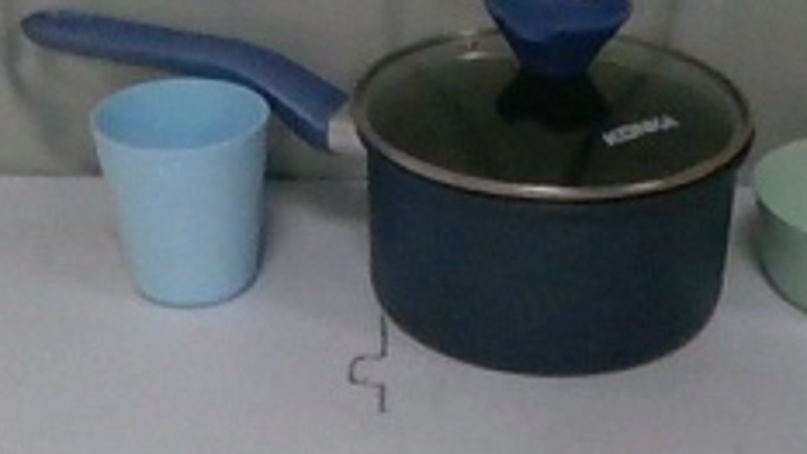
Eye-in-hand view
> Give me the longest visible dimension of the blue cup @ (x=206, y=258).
0.101 m
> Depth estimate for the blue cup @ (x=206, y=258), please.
0.609 m
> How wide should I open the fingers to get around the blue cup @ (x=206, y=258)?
0.064 m
